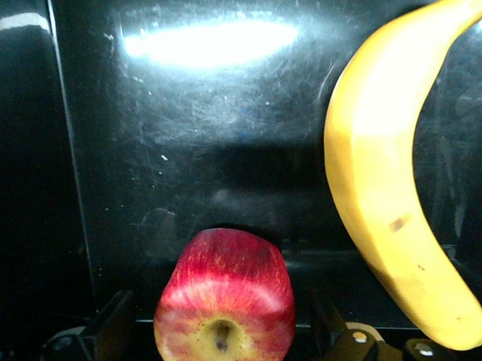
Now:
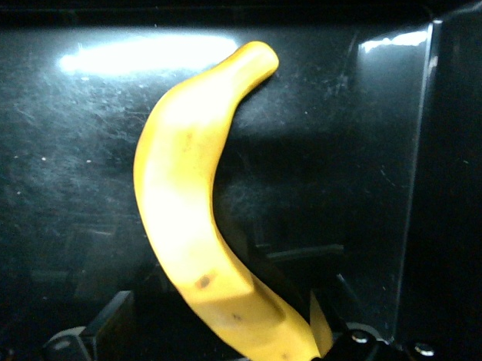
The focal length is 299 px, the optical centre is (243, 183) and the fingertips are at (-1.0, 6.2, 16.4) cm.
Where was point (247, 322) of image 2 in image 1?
[430, 276]
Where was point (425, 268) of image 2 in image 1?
out of view
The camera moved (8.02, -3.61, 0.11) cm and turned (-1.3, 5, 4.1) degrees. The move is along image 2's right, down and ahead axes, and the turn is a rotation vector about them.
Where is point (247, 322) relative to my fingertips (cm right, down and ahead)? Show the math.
Match in image 1: (430, 276)
Lens distortion: small
Without the rotation = (430, 276) rotated by (1.3, -5, -4.1) degrees = (400, 252)
Parallax in x = 400 - 247 = 153 px
Pixels from centre = 400 - 243 = 157 px
Depth = (focal length * move right - pixels from centre * move ahead) / parallax = (299 * 8.02 - 157 * 0.11) / 153 = (2397.98 - 17.27) / 153 = 2380.71 / 153 = 15.6 cm
Right of the camera = (x - centre x) * depth / focal length = (247 - 243) * 15.6 / 299 = 0.2 cm
Down from the camera = (y - centre y) * depth / focal length = (322 - 183) * 15.6 / 299 = 7.3 cm
From the fingertips = (right, down, depth) - fingertips = (0.2, 7.3, 15.6) - (-1.0, 6.2, 16.4) = (1.2, 1.1, -0.8) cm
Is that point where the fingertips would close? maybe
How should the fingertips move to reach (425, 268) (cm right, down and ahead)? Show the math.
Match in image 1: out of view, so can't triangulate
Depth by eye ~ 18.0 cm
Right of the camera ~ 11.1 cm
Down from the camera ~ 5.2 cm
From the fingertips = (right, down, depth) - fingertips = (11.1, 5.2, 18.0) - (-1.0, 6.2, 16.4) = (12.1, -1.0, 1.6) cm
Is that point where the fingertips would close? no
